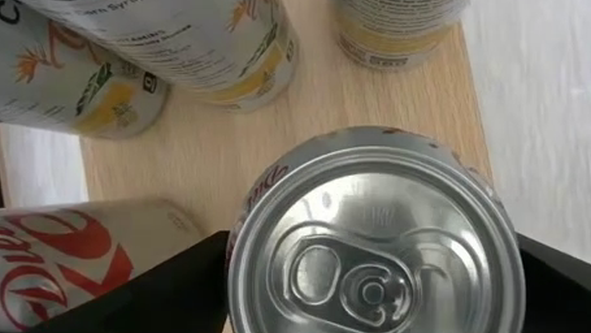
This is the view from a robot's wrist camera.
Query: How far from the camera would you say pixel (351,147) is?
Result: 8.2 centimetres
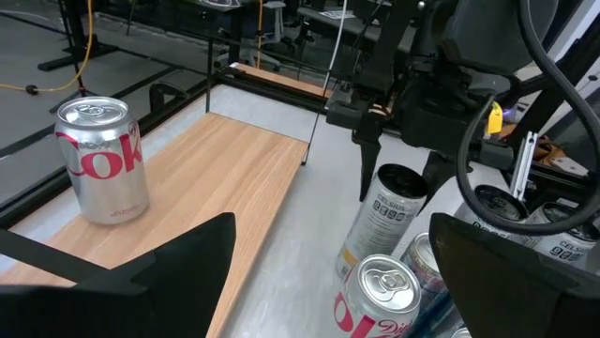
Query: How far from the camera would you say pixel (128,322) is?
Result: 5.2 centimetres
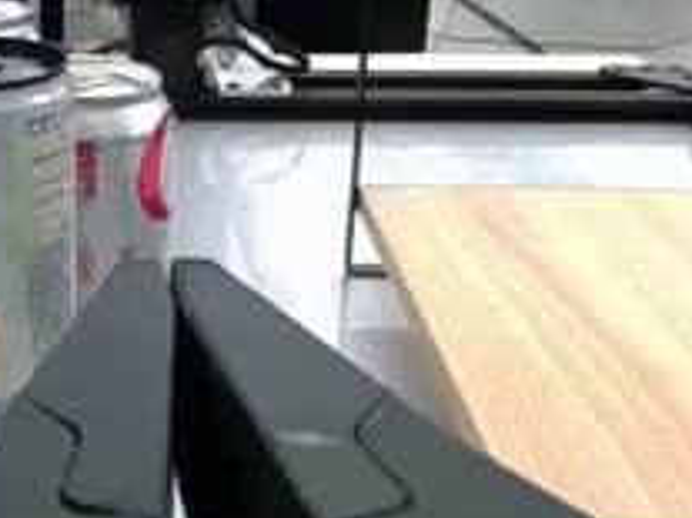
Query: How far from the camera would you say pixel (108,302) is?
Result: 9.3 centimetres
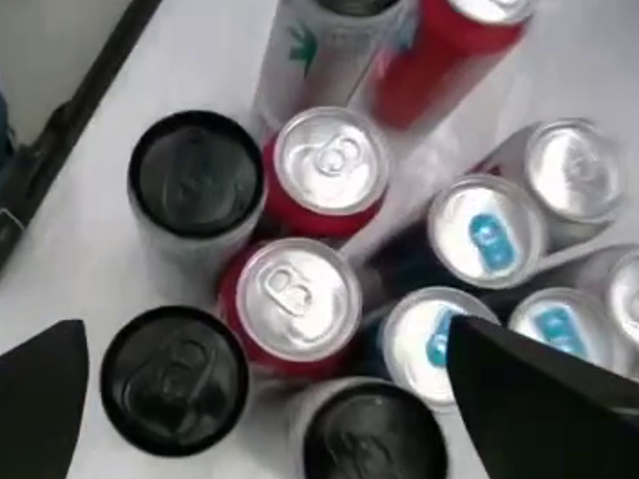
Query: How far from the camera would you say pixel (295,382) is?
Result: 27.1 centimetres
